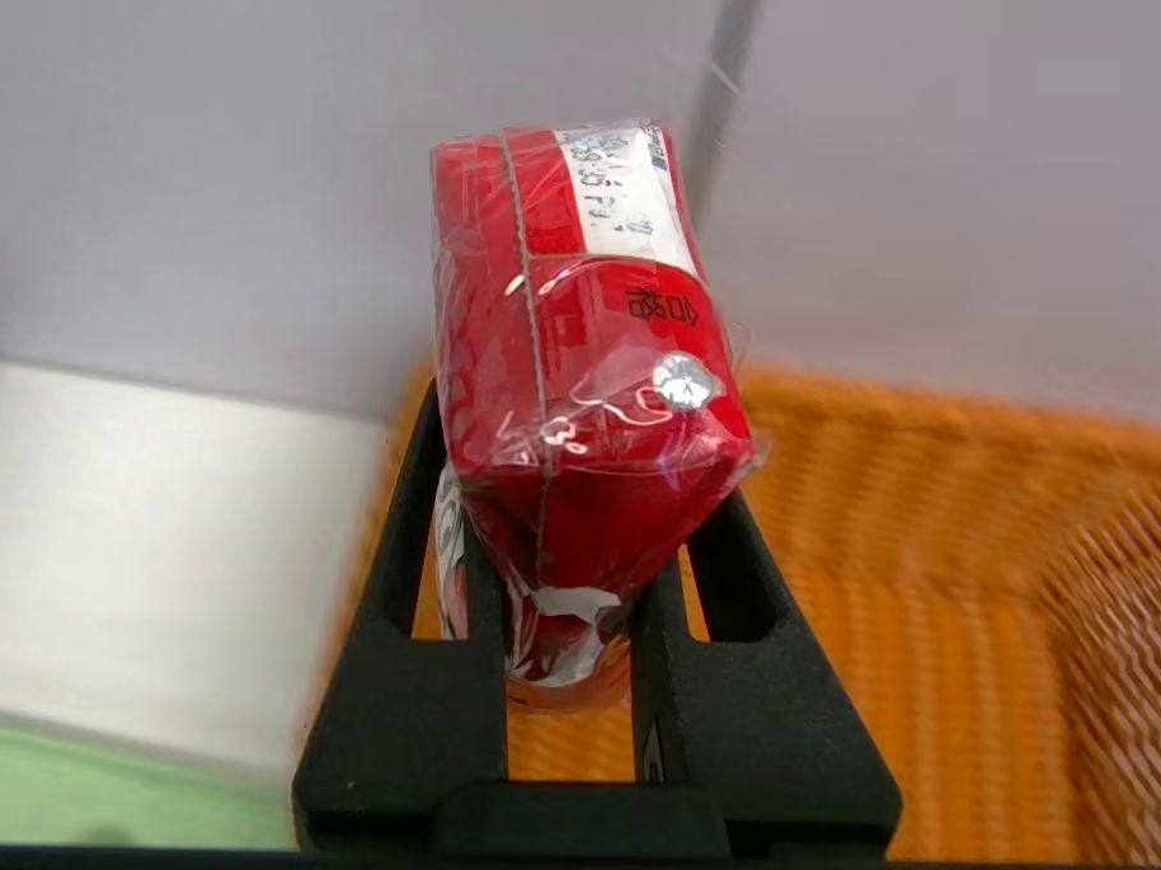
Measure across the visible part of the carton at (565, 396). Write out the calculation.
Actual size ≈ 2.6 cm
Edge pixels: (444, 430), (728, 353)
Size in pixels = √((728 - 444)² + (430 - 353)²) = 294 px
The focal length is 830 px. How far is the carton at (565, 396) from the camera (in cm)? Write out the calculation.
Distance from the camera = focal length · actual size / size in pixels = 830 · 2.6 / 294 = 7.3 cm
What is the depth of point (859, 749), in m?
0.069
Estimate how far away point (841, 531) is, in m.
0.340
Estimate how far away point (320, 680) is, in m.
0.335
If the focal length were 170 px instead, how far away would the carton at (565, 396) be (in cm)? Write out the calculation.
Distance from the camera = focal length · actual size / size in pixels = 170 · 2.6 / 294 = 1.5 cm
